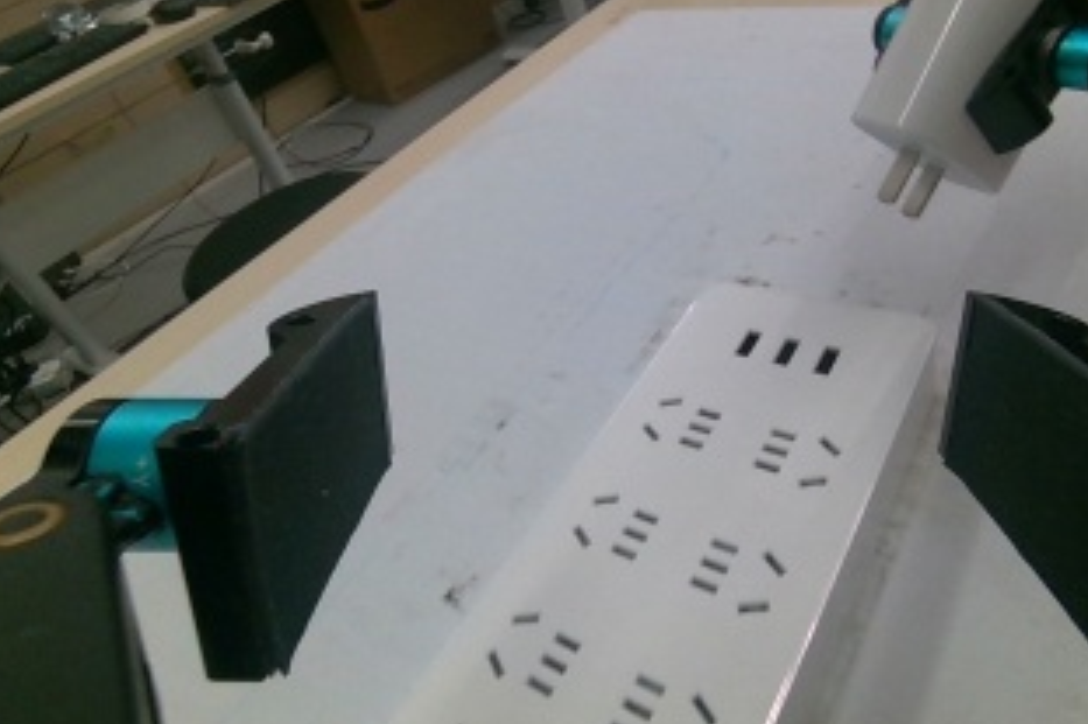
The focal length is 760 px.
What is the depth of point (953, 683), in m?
0.195
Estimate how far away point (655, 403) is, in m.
0.255
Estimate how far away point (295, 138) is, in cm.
254.9
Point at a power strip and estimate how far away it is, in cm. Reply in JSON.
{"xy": [655, 634], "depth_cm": 19.3}
